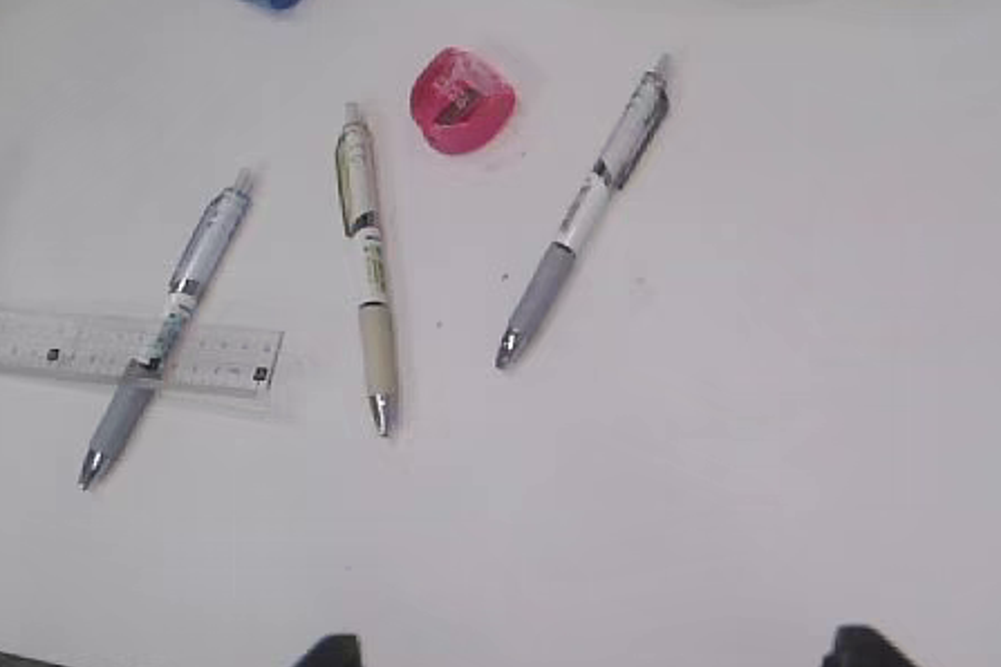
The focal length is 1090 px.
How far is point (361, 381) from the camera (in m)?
0.447
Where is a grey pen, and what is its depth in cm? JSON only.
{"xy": [142, 374], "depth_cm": 45.0}
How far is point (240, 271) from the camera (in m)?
0.469
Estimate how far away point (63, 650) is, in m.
0.440
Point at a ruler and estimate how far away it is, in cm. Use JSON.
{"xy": [227, 361], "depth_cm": 44.1}
